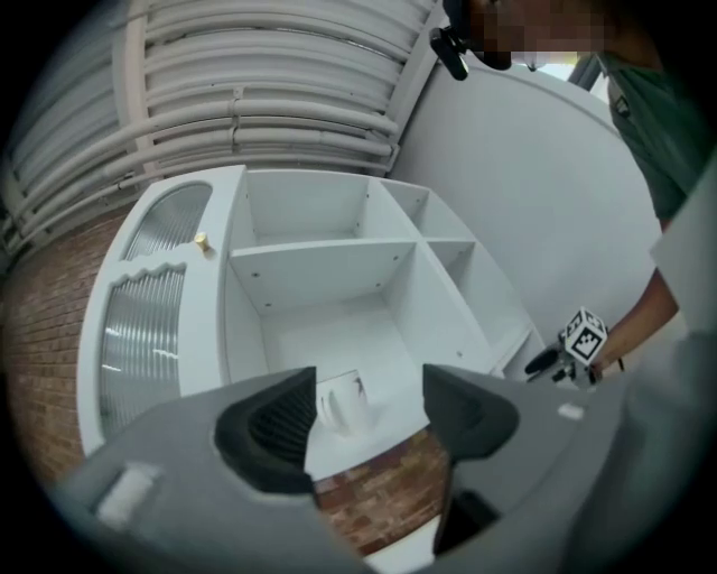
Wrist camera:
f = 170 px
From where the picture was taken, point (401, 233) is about 455 mm away.
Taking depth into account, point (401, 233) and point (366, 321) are 283 mm apart.
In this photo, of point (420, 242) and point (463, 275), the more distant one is point (463, 275).
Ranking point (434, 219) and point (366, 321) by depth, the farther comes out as point (434, 219).
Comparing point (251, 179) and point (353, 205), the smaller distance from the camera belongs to point (251, 179).
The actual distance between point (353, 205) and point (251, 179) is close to 371 mm.
